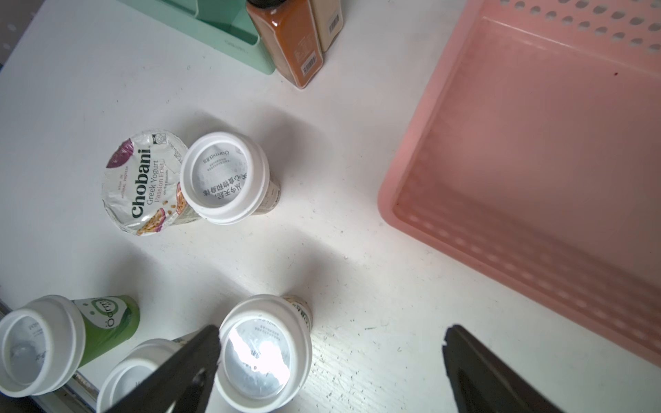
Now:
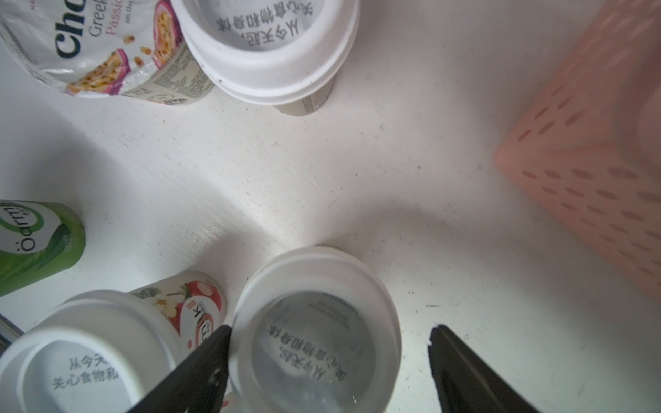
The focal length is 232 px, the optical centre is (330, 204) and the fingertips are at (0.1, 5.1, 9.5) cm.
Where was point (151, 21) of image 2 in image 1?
[175, 191]
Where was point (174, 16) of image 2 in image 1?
[182, 194]
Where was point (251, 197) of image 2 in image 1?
[239, 270]
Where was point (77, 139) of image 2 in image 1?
[136, 252]
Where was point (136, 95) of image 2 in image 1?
[169, 227]
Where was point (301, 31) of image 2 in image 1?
[241, 187]
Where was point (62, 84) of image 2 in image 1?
[134, 231]
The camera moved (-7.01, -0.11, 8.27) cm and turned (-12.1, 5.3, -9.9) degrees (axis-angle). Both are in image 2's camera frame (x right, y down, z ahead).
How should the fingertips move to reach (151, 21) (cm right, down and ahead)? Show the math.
Same point in image 1: (175, 191)
Lens distortion: small, but non-square pixels can throw off triangulation
Depth by eye ≈ 10.5 cm
Right of the camera ≈ -8.1 cm
Down from the camera ≈ -7.8 cm
Offset = (right, down, depth) − fingertips = (-8.1, -7.8, 10.5) − (0.1, 5.1, 9.5) = (-8.2, -12.9, 1.0) cm
Between the fingers? no
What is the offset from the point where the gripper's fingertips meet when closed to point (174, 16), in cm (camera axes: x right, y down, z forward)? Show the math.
Same point in image 1: (182, 194)
Lens distortion: small, but non-square pixels can throw off triangulation
Depth by eye ≈ 10.4 cm
Right of the camera ≈ -7.0 cm
Down from the camera ≈ -7.9 cm
Offset = (right, down, depth) − fingertips = (-7.0, -7.9, 10.4) − (0.1, 5.1, 9.5) = (-7.1, -13.0, 0.9) cm
Between the fingers? no
